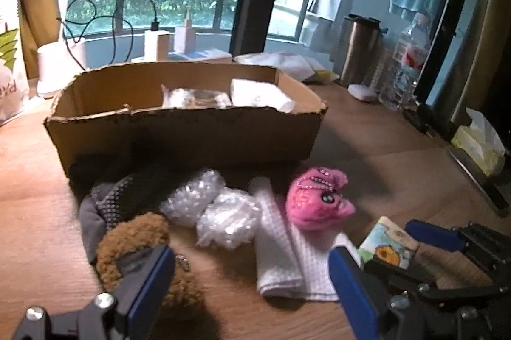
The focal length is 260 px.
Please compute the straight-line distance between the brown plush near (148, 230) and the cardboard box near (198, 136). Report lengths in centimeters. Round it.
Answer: My estimate is 9 centimeters.
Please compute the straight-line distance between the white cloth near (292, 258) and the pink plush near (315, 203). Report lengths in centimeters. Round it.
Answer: My estimate is 5 centimeters.
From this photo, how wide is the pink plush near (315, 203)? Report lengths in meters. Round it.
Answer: Looks like 0.05 meters.
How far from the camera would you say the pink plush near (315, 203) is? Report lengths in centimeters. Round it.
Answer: Depth: 19 centimeters.
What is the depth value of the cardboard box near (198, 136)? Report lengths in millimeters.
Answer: The camera is 213 millimeters from the cardboard box near (198, 136).
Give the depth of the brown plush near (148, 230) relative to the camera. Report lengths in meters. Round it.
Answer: I'd say 0.15 meters.
